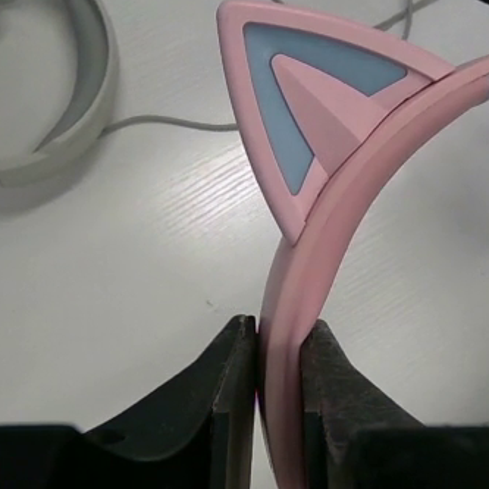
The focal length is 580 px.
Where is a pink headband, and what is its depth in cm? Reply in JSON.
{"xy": [361, 135], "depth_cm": 12.0}
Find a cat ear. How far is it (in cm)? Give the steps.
Pixel: (316, 80)
Edge pixels: (218, 11), (360, 143)
Size in the image = √((360 - 218)² + (143 - 11)²) = 194 px
Actual size ≈ 3.9 cm
Depth = focal length × actual size / size in the image = 580 × 3.9 / 194 = 11.7 cm
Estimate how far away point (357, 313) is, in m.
0.437
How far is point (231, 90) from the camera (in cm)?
11.9
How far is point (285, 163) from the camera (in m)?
0.120
